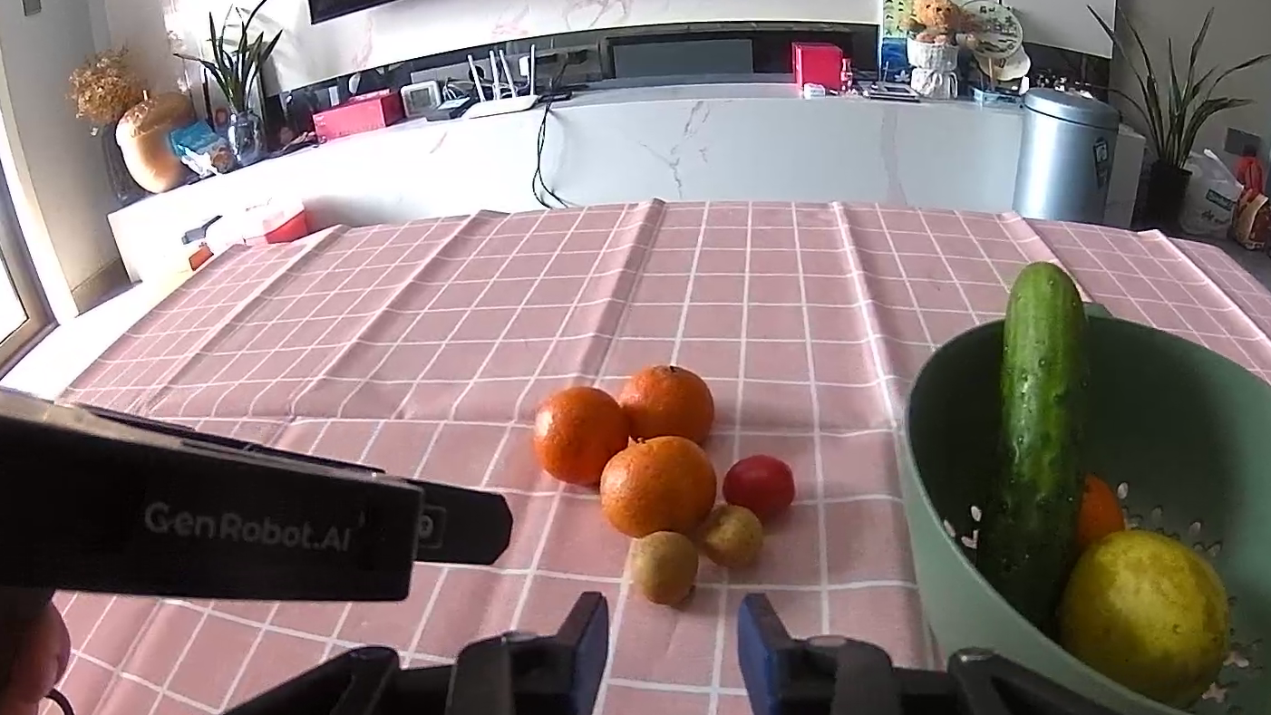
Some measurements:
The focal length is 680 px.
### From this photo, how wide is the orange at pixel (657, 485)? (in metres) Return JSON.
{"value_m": 0.045}

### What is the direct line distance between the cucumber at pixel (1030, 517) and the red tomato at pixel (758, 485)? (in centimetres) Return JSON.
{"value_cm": 11.2}

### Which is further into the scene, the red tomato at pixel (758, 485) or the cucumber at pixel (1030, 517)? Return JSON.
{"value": "red tomato"}

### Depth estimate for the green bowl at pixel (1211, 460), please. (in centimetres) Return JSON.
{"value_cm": 23.4}

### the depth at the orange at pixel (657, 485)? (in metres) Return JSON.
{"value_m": 0.258}

